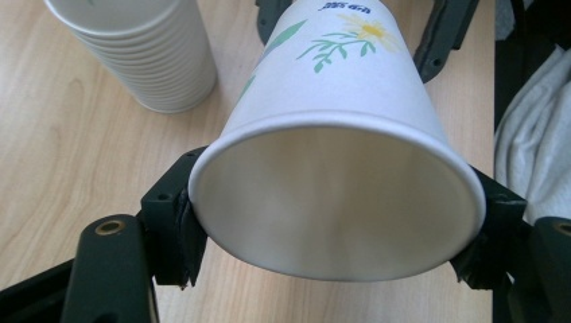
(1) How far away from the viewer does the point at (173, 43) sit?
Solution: 16.5 centimetres.
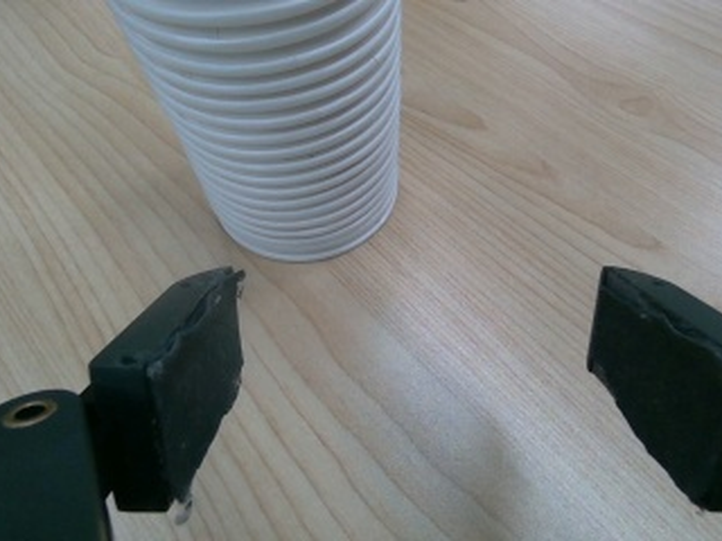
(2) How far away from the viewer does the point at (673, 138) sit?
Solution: 19.8 centimetres.
